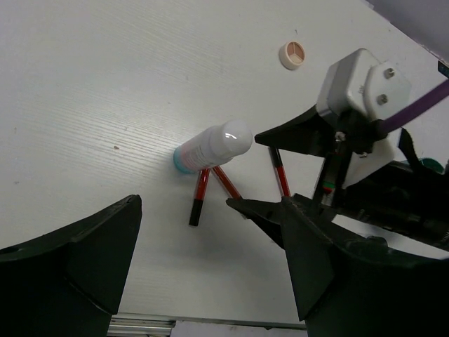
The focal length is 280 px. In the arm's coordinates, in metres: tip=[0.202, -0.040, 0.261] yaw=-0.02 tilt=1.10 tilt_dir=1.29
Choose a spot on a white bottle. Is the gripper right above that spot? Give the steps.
White bottle: at (211, 149)
Spot straight below the gripper: (132, 208)
Gap right in the picture ≈ 0.055 m
Gap up in the picture ≈ 0.060 m
Picture right, in the arm's axes = (cos(yaw), sin(yaw)) = (cos(-0.02), sin(-0.02)) = (1.000, -0.020)
Picture up, in the arm's axes = (-sin(yaw), cos(yaw)) = (0.020, 1.000)
Move = gap right × picture right + gap up × picture up = 0.055 × (1.000, -0.020) + 0.060 × (0.020, 1.000) = (0.056, 0.059) m
Target = tip + move = (0.202, -0.040) + (0.056, 0.059) = (0.258, 0.019) m
Distance to move = √(0.056² + 0.059²) = 0.081 m
Lined up (within 0.02 m)? 0.081 ≥ 0.02, so no
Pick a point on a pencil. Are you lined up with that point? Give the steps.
Pencil: at (203, 177)
Spot straight below the gripper: (132, 208)
Gap right in the picture ≈ 0.098 m
Gap up in the picture ≈ 0.047 m
Picture right, in the arm's axes = (cos(yaw), sin(yaw)) = (cos(-0.02), sin(-0.02)) = (1.000, -0.020)
Picture up, in the arm's axes = (-sin(yaw), cos(yaw)) = (0.020, 1.000)
Move = gap right × picture right + gap up × picture up = 0.098 × (1.000, -0.020) + 0.047 × (0.020, 1.000) = (0.099, 0.045) m
Target = tip + move = (0.202, -0.040) + (0.099, 0.045) = (0.301, 0.005) m
Distance to move = √(0.099² + 0.045²) = 0.109 m
Lined up (within 0.02 m)? 0.109 ≥ 0.02, so no
